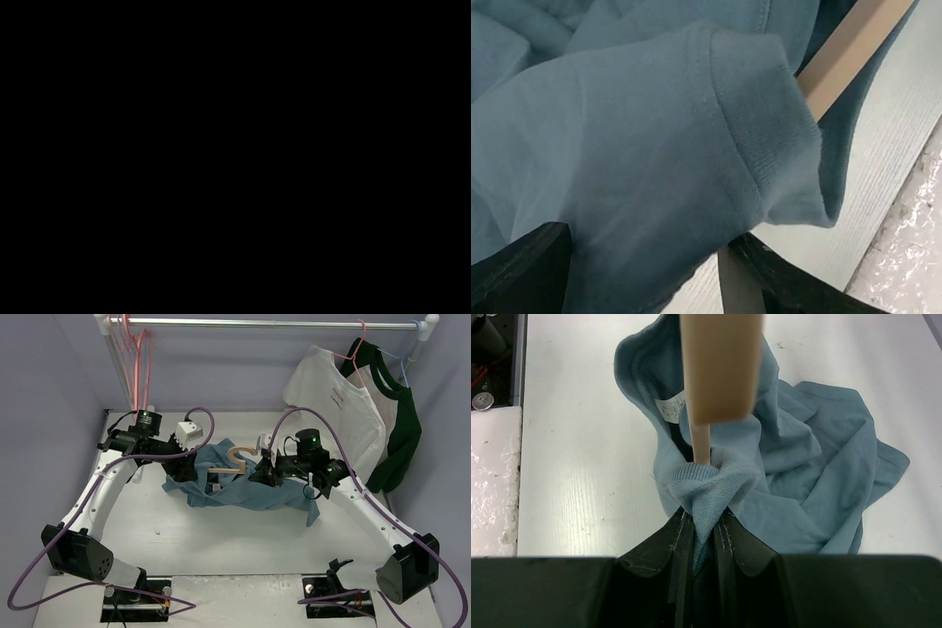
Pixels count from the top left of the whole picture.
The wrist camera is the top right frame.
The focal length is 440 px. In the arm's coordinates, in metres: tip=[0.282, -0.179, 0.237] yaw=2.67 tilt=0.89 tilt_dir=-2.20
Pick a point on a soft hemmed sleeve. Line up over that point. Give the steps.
Soft hemmed sleeve: pixel (675, 132)
Spot straight below the gripper: (642, 233)
Offset right in the picture ≈ 0.006 m
Offset up in the picture ≈ 0.032 m
Picture right, in the arm's axes = (cos(yaw), sin(yaw)) = (cos(2.67), sin(2.67)) = (-0.891, 0.454)
Picture up, in the arm's axes = (-sin(yaw), cos(yaw)) = (-0.454, -0.891)
Move = offset right · picture right + offset up · picture up = 0.006 · (-0.891, 0.454) + 0.032 · (-0.454, -0.891) = (-0.020, -0.026) m
New position = tip + move = (0.282, -0.179) + (-0.020, -0.026) = (0.262, -0.205) m
Length of the move = √((-0.020)² + (-0.026)²) = 0.033 m
Already lined up (within 0.02 m)? 0.033 ≥ 0.02, so no
